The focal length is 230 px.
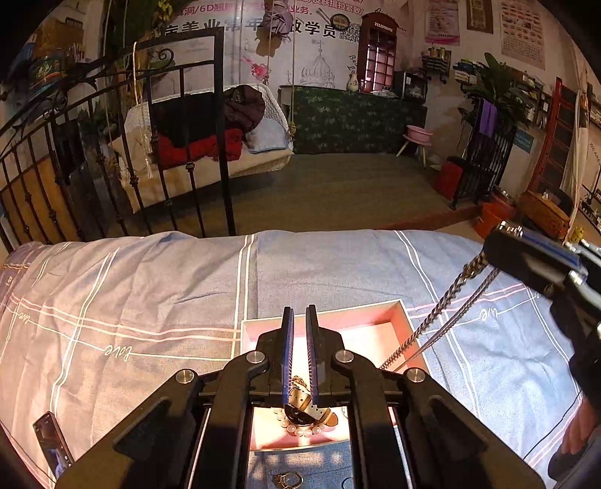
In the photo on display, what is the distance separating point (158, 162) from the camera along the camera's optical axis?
2.168ft

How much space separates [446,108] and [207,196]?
2946 millimetres

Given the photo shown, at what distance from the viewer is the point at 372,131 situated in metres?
2.29

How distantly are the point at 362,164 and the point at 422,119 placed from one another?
52.84 inches

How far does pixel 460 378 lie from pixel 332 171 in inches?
77.35

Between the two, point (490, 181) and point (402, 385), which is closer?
point (402, 385)

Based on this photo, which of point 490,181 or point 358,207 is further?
point 490,181

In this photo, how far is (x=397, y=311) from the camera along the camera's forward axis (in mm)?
275

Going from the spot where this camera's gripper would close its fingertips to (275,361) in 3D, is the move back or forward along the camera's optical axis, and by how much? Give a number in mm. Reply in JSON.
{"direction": "back", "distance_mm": 51}

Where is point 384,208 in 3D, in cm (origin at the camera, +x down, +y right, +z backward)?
(-31.6, 59.1, -153.5)

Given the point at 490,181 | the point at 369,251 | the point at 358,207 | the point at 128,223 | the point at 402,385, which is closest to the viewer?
the point at 402,385

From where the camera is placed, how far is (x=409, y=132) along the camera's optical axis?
225.0 centimetres

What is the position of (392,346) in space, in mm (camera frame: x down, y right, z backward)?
(122, 121, -271)

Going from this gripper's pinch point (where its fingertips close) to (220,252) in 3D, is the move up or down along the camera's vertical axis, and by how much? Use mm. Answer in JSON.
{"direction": "up", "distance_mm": 36}

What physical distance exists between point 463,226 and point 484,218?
0.24 metres

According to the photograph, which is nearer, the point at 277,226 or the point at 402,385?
the point at 402,385

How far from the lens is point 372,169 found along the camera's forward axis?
81.96 inches

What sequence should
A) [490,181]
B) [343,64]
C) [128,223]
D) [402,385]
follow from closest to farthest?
[402,385] → [128,223] → [490,181] → [343,64]

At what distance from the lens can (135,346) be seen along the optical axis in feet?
0.82

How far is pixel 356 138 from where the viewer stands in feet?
7.53

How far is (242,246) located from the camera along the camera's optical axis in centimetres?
40.3

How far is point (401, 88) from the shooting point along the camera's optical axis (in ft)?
7.08

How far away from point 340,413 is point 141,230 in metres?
1.33

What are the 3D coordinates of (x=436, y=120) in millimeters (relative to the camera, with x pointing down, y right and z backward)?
(-1748, 1791, -2290)

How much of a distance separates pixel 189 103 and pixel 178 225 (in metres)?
0.81

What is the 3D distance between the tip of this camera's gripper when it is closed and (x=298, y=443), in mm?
178

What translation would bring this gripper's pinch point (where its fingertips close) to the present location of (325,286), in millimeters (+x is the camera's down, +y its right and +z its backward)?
(15, 39, -220)
